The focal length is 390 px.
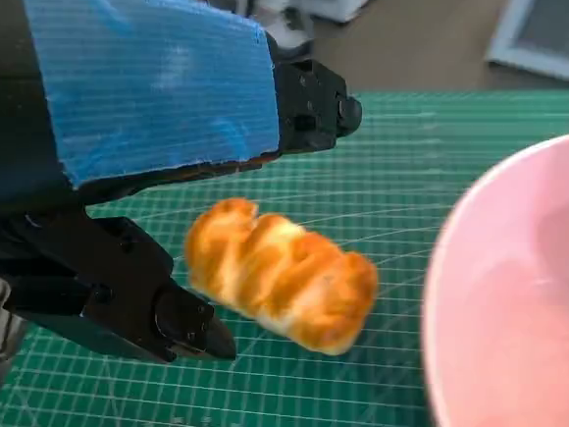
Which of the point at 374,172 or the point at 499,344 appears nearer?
the point at 499,344

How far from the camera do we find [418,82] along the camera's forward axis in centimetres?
107.7

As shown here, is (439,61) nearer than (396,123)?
No

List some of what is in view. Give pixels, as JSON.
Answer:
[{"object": "roll", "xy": [280, 275]}]

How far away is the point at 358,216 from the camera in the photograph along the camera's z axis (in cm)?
27.3

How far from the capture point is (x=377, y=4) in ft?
4.35

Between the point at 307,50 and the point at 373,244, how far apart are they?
1089 mm

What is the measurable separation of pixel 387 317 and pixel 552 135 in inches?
7.81

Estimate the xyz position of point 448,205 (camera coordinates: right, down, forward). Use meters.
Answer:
(0.115, -0.006, 0.270)

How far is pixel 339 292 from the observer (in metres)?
0.20

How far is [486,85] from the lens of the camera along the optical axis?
103.7 cm

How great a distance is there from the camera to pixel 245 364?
0.740 ft

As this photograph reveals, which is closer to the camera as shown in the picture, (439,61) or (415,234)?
(415,234)

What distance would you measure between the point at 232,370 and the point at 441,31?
4.217ft

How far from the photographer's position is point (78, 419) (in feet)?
0.71

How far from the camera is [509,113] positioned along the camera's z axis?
0.31 meters

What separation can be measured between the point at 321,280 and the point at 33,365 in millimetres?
188

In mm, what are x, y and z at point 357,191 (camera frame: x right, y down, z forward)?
(54, -16, 285)
